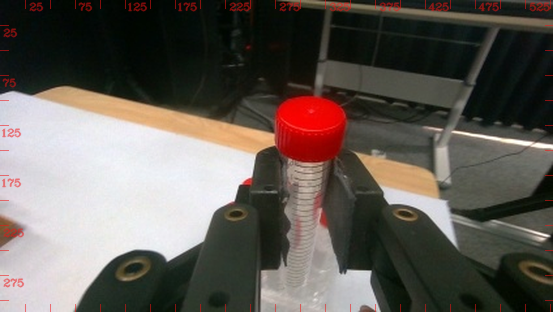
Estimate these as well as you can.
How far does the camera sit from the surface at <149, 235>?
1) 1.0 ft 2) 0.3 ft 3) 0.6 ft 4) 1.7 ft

1)

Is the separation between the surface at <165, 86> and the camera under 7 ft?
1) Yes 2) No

1)

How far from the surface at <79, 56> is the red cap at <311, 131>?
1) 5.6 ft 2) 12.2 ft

1)

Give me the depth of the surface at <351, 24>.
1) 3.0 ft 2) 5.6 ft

2)

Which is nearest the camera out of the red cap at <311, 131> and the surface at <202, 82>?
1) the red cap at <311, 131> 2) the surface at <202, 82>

1)

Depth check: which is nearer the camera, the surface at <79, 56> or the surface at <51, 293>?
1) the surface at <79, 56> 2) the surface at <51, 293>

2)

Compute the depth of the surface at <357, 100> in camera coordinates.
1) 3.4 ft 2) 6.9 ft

2)

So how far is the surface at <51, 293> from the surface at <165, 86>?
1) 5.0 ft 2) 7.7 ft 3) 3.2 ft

1)

